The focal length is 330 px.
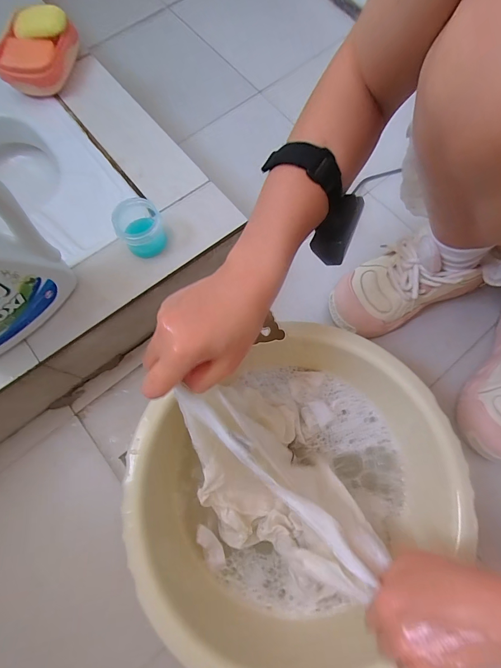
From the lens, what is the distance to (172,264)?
408 mm

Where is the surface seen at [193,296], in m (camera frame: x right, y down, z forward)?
(-0.044, -0.029, 0.255)

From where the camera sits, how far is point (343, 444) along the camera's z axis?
0.42 meters

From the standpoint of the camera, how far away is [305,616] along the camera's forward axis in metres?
0.36

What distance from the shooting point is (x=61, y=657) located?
0.41 metres

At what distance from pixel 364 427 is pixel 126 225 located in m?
0.40

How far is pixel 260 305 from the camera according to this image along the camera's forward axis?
0.26 m

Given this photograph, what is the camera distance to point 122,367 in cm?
50.0

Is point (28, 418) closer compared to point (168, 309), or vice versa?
point (168, 309)

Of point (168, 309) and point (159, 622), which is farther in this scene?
point (159, 622)

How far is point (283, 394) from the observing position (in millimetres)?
440

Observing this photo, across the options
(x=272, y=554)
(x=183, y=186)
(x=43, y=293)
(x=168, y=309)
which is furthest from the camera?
(x=183, y=186)

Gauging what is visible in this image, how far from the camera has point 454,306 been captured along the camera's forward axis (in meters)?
0.53

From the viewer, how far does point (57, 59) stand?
0.46 metres

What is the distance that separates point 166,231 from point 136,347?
0.18 metres

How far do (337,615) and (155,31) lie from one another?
1074mm

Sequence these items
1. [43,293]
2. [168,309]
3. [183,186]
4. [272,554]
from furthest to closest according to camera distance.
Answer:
1. [183,186]
2. [272,554]
3. [43,293]
4. [168,309]

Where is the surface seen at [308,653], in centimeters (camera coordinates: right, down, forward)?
(5.5, 29.9, 31.0)

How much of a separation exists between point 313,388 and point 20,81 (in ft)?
1.95

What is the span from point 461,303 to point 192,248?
432 millimetres

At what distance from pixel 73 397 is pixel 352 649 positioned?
0.45 metres

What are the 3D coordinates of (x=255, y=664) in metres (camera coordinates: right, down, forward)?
(0.005, 0.289, 0.290)

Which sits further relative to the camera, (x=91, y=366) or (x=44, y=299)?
(x=91, y=366)
